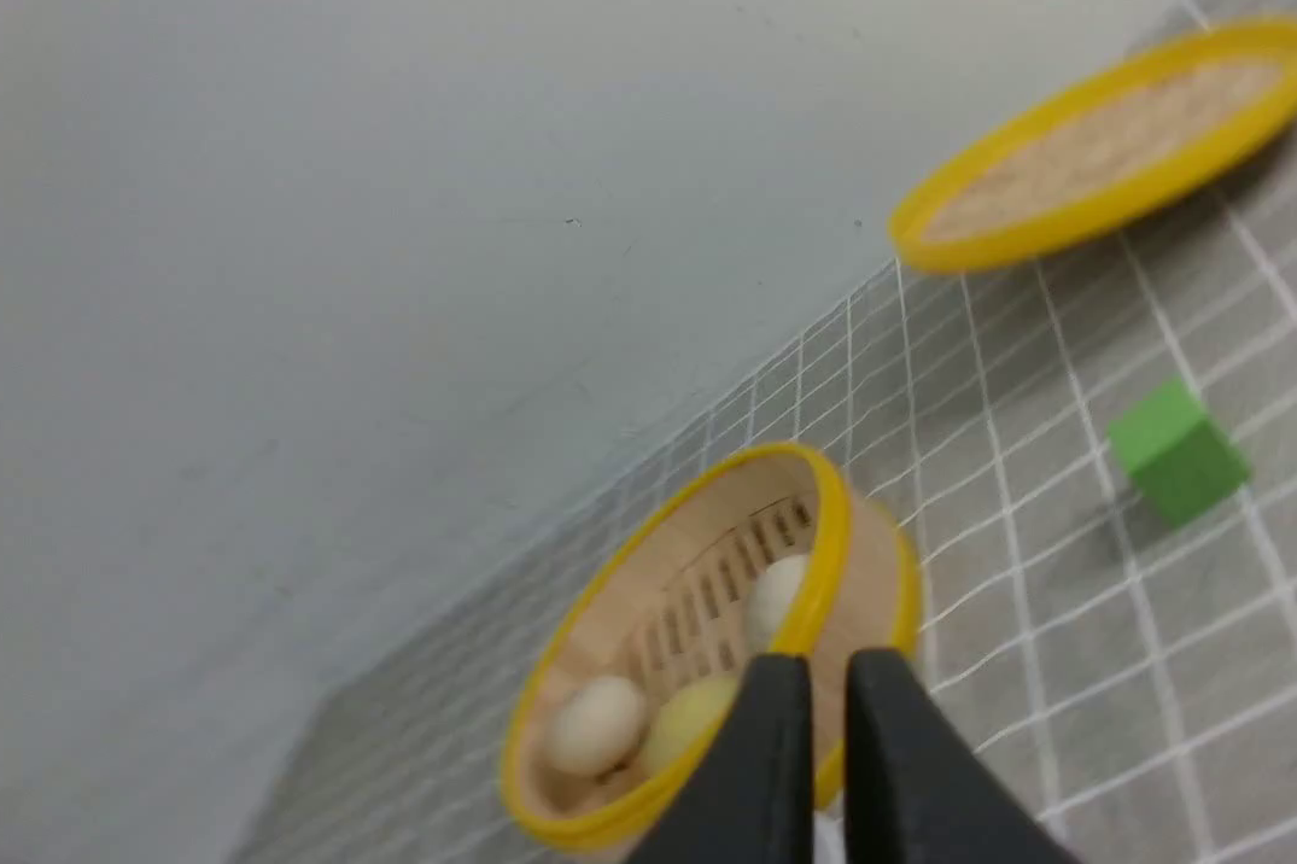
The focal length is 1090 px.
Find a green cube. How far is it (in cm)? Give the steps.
Position in the image: (1176, 455)
Opposite edges: (1138, 403), (1214, 505)
Apparent size = sqrt((1214 - 1138)^2 + (505 - 403)^2) = 127 px
Physical size: about 4.7 cm
Depth = focal length * physical size / apparent size = 1090 * 4.7 / 127 = 40.3 cm
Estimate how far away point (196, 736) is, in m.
1.125
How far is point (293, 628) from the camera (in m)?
1.066
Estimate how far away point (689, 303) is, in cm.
87.5
